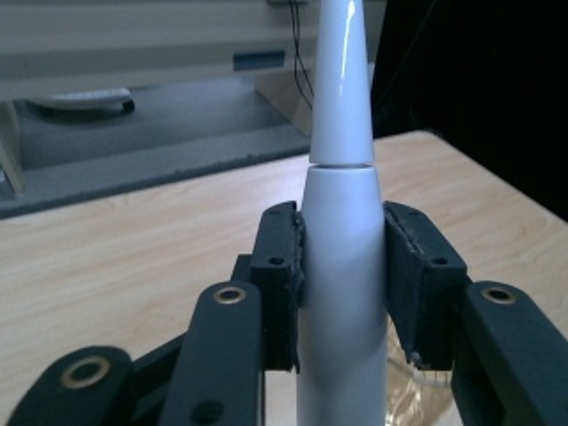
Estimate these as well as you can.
Which one is deeper in the image, pixel 194,148 or pixel 29,70?
Answer: pixel 194,148
Depth estimate for pixel 288,116, please. (Unit: centimeters)
Answer: 183.6 centimeters
In this picture, how far from the camera is pixel 86,22 in centimeters?
Answer: 112.7 centimeters
Which object lies further away from the lens, pixel 144,389 or pixel 77,45?
Answer: pixel 77,45
distance pixel 77,45 and pixel 194,148
(Unit: centimeters)
Answer: 54.4 centimeters
